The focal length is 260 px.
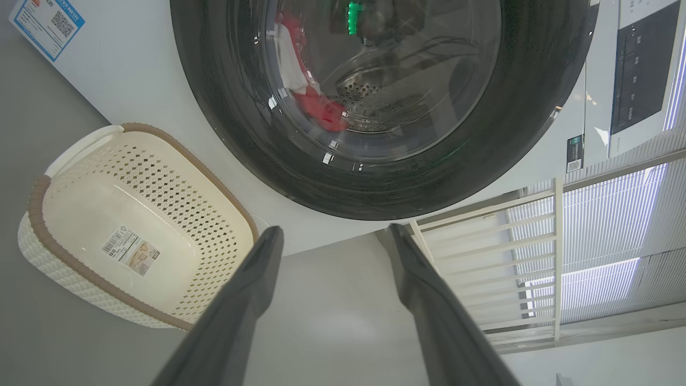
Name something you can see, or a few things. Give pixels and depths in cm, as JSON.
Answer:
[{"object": "drum", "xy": [370, 96], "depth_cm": 40.9}]

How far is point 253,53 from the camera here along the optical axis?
13.38 inches

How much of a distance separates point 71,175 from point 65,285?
133mm

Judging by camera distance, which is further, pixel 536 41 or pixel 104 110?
pixel 104 110

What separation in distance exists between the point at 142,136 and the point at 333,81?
0.937 ft

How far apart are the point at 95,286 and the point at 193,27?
0.307 meters

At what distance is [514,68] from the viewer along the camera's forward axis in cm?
29.7

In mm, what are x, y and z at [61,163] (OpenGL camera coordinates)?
(-292, 23, -260)

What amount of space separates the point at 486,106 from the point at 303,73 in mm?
262

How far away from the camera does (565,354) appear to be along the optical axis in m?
1.865

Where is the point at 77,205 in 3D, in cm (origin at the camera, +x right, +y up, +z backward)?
(-38.7, -2.8, -37.0)

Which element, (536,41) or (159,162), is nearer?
(536,41)

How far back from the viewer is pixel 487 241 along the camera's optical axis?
1.385 meters

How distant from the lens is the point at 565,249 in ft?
4.508

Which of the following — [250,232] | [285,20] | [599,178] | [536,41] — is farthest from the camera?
[599,178]

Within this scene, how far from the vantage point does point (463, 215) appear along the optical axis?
1315 mm

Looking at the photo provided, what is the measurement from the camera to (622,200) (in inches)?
45.80

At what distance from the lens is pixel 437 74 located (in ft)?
1.156
